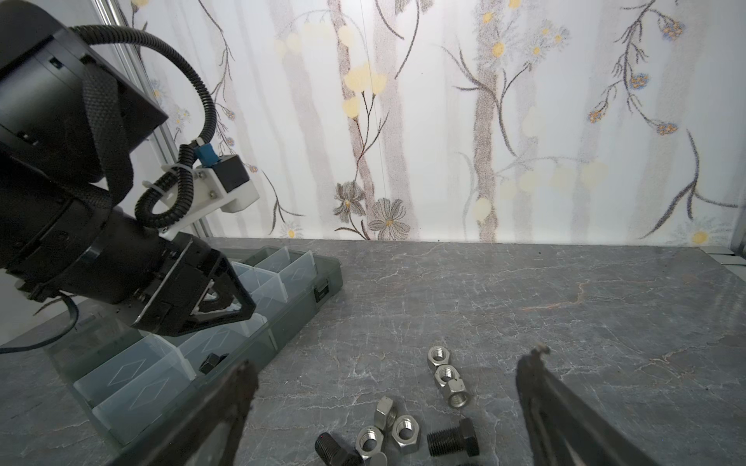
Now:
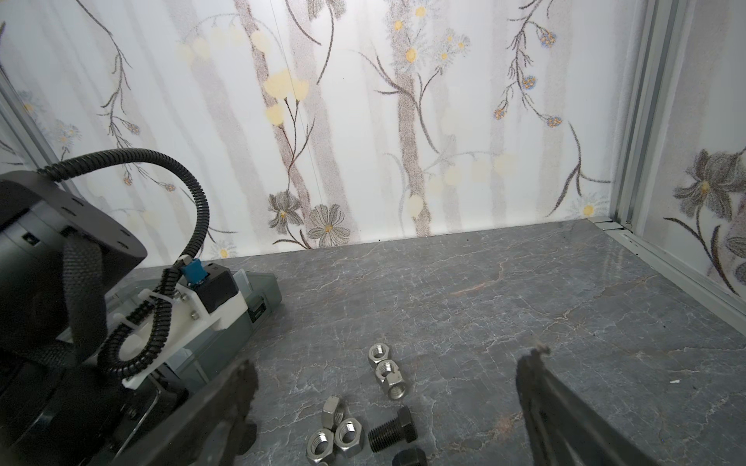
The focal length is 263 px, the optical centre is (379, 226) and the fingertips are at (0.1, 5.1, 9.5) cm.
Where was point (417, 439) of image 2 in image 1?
[479, 455]
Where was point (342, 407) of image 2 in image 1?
[395, 409]
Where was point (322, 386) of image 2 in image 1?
[380, 376]
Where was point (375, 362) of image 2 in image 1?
[434, 365]
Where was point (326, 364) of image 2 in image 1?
[384, 356]
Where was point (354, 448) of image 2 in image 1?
[410, 446]
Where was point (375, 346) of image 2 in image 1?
[436, 348]
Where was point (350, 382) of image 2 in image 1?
[407, 379]
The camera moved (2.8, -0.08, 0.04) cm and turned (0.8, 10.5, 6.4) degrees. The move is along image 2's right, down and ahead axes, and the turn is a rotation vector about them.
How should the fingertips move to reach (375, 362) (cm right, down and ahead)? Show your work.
In image 1: (434, 365)
Lens distortion: small
Corrected for the turn = (434, 365) rotated by (-0.8, -10.5, -6.4) degrees = (400, 362)
Disparity in x = 400 − 375 = 25 px
Pixels from centre = 400 − 379 = 21 px
Depth = (focal length × move right − pixels from centre × move ahead) / disparity = (263 × 2.8 − 21 × 0.04) / 25 = (736.4 − 0.84) / 25 = 735.56 / 25 = 29.4 cm
Right of the camera ≈ -0.4 cm
Down from the camera ≈ 14.3 cm
Offset = (right, down, depth) − fingertips = (-0.4, 14.3, 29.4) − (0.1, 5.1, 9.5) = (-0.5, 9.2, 19.9) cm
Between the fingers? no
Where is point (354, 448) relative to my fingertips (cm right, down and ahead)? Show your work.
In image 1: (410, 446)
Lens distortion: small
Corrected for the turn = (410, 446) rotated by (-0.8, -10.5, -6.4) degrees = (386, 447)
Disparity in x = 386 − 354 = 32 px
Pixels from centre = 386 − 379 = 7 px
Depth = (focal length × move right − pixels from centre × move ahead) / disparity = (263 × 2.8 − 7 × 0.04) / 32 = (736.4 − 0.28) / 32 = 736.12 / 32 = 23.0 cm
Right of the camera ≈ -2.2 cm
Down from the camera ≈ 18.2 cm
Offset = (right, down, depth) − fingertips = (-2.2, 18.2, 23.0) − (0.1, 5.1, 9.5) = (-2.3, 13.1, 13.5) cm
Between the fingers? no
